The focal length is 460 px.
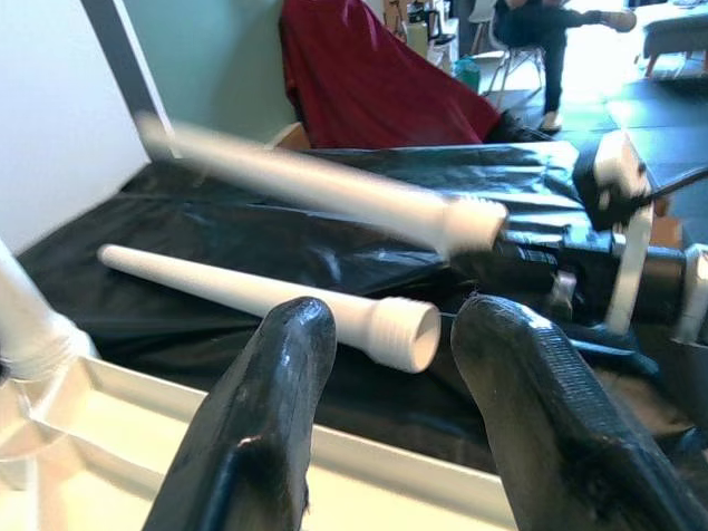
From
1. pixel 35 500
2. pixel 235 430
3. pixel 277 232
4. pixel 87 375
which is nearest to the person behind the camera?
pixel 235 430

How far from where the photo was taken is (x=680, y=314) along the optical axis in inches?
9.80

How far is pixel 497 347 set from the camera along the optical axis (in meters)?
0.080

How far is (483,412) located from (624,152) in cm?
22.1

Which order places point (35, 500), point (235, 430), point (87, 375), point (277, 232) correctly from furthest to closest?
1. point (277, 232)
2. point (87, 375)
3. point (35, 500)
4. point (235, 430)

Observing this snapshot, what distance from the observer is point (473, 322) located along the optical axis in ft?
0.305

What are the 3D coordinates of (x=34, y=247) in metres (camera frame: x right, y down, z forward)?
(-0.413, -0.024, 0.584)

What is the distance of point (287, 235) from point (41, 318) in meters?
0.232

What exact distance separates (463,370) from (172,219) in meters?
0.536

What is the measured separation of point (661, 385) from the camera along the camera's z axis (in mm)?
256

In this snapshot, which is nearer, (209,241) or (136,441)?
(136,441)

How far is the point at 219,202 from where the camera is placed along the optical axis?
0.579 metres

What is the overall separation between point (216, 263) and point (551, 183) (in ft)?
1.225

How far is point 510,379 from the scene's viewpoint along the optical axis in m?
0.074

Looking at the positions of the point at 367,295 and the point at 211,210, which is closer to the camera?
the point at 367,295

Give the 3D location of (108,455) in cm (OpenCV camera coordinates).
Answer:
(-14.6, 11.3, 27.0)

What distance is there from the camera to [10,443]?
0.283 meters

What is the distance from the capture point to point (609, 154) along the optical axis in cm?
24.8

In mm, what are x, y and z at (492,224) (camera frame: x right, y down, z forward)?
(85, -25, 279)

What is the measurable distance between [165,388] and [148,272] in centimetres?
19.0

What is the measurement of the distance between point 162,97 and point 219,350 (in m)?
0.765

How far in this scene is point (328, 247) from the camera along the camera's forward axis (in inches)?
17.97

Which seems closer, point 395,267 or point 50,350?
point 50,350
